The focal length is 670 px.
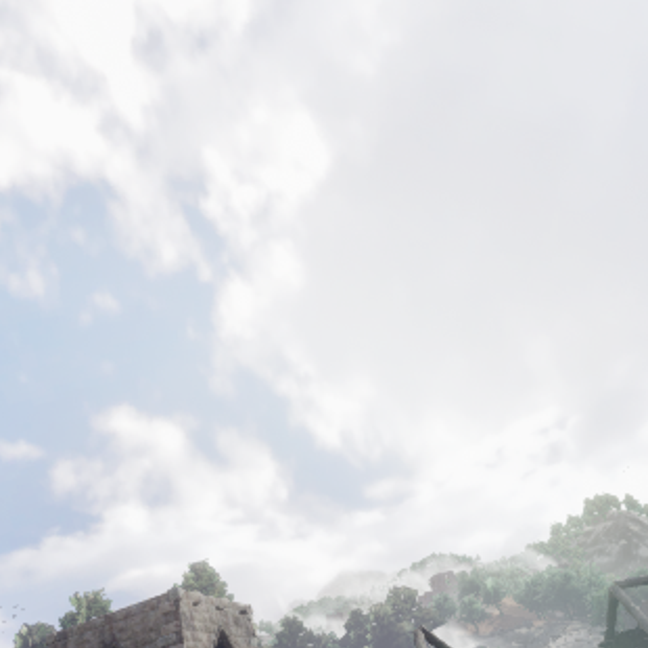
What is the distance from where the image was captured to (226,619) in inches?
1142

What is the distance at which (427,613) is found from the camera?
2658 inches

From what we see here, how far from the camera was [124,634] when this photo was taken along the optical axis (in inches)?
1051

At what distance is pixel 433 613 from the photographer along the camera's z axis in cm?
6751

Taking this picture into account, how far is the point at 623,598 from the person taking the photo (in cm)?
2626

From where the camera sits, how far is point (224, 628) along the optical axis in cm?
2846

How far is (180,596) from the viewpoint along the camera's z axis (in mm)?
26613

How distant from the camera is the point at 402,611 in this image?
67470 mm
